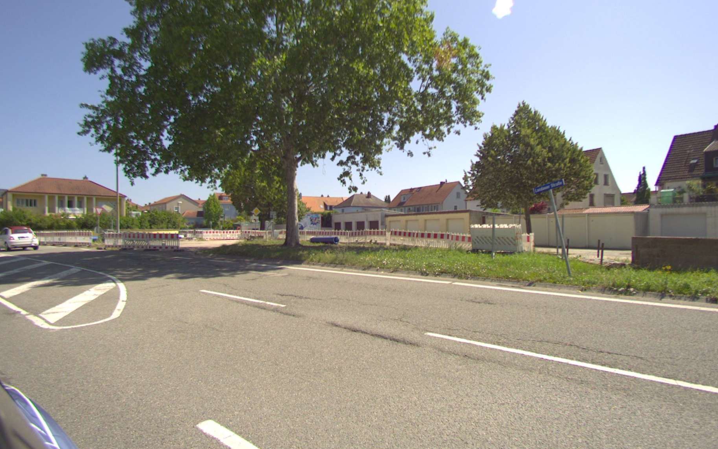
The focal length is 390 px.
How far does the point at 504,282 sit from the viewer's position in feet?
30.0

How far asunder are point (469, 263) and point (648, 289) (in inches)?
158

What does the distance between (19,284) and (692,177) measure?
1998 inches

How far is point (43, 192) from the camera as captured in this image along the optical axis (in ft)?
195

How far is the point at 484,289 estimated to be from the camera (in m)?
8.28

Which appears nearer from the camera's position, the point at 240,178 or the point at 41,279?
the point at 41,279

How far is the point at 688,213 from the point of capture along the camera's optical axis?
2409 centimetres

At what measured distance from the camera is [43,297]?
341 inches

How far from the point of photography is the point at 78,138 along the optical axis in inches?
789

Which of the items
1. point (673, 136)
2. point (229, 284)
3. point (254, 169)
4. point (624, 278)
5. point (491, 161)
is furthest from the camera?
point (673, 136)

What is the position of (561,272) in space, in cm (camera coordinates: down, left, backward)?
(108, -467, -916)

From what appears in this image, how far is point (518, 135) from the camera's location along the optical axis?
882 inches

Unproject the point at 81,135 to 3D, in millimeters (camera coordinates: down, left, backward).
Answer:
(-4439, 14170, -19819)

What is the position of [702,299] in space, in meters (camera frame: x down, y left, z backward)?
(1.27, -5.98, -6.94)

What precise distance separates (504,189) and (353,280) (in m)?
17.1

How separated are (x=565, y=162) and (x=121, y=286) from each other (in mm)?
20434

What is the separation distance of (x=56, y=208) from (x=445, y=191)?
64.9 m

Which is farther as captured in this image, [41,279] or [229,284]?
[41,279]

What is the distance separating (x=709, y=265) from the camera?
950cm

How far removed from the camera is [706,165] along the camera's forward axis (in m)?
39.3

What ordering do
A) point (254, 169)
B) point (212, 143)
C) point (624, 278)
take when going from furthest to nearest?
point (254, 169) → point (212, 143) → point (624, 278)

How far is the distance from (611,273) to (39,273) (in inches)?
662

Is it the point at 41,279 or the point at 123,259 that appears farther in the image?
the point at 123,259
